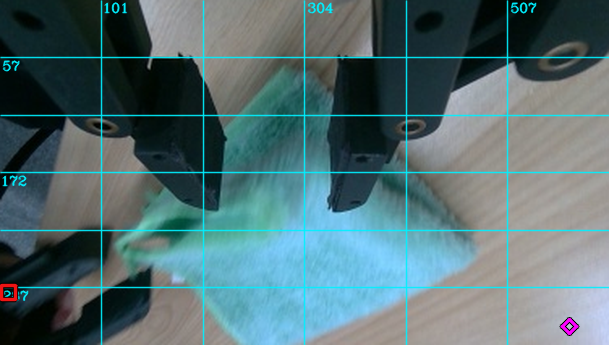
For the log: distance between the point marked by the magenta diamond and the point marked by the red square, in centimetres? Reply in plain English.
~27.0 cm
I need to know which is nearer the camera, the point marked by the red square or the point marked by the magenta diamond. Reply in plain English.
the point marked by the red square
